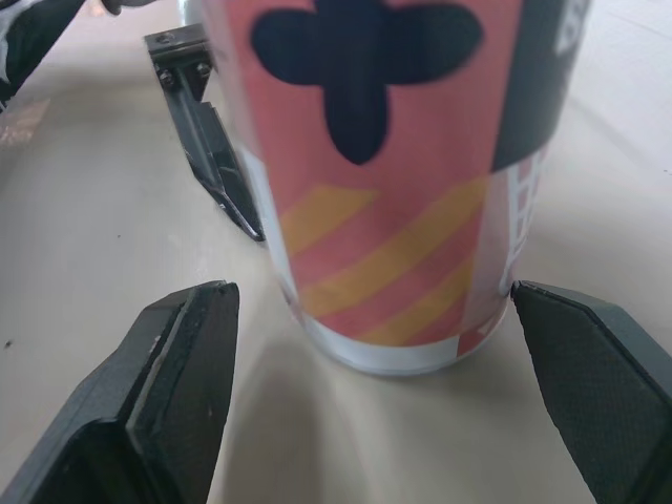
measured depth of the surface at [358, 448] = 3.5 inches
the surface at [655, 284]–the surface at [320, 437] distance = 3.8 inches
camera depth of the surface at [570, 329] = 3.0 inches
